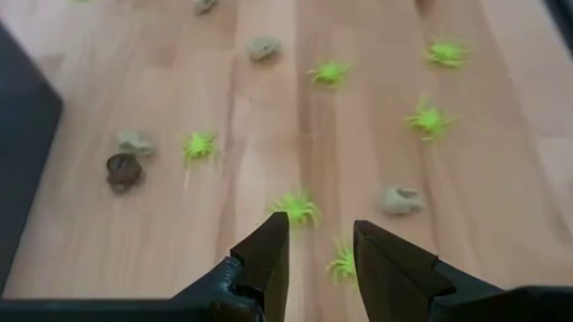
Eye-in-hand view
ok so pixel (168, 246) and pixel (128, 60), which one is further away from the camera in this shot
pixel (128, 60)

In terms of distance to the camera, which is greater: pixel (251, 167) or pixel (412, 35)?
pixel (412, 35)

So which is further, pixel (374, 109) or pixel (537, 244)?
pixel (374, 109)

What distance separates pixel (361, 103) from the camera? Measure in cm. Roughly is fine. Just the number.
23

